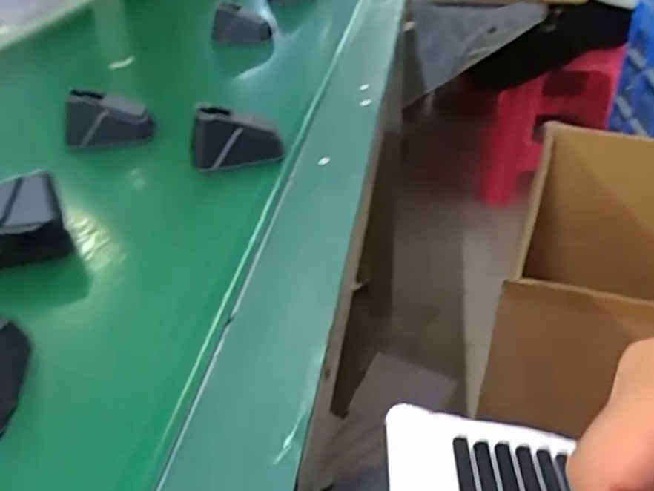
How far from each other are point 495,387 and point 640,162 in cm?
34.0

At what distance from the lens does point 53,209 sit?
1.158 feet

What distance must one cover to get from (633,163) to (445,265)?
0.770m

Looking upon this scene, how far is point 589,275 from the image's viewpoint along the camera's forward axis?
81.0 centimetres

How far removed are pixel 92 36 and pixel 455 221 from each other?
2.954 ft

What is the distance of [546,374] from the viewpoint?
64.2 cm

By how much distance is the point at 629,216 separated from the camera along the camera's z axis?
2.496 feet

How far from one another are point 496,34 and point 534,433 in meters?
0.743

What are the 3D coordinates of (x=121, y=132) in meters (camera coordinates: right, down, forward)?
(-0.167, -0.092, 0.482)

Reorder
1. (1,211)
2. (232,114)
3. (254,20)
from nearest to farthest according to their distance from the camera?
(1,211), (232,114), (254,20)

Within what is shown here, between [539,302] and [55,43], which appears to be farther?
[55,43]

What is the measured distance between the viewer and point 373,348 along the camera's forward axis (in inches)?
48.74

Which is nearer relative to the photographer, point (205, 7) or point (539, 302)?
point (539, 302)

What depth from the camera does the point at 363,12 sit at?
77.5 centimetres

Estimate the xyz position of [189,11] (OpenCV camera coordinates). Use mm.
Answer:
(-268, -457, 1156)

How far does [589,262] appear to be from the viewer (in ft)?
2.620

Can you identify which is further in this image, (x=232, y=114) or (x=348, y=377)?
(x=348, y=377)

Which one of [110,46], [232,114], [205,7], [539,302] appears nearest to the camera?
[232,114]

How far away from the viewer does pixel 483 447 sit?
0.238 metres

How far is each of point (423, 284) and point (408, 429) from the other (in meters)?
1.277

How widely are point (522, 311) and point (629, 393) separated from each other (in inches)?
17.14

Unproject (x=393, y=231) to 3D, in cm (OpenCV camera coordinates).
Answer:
(16.4, -3.6, 146.0)

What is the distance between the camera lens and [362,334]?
1220mm
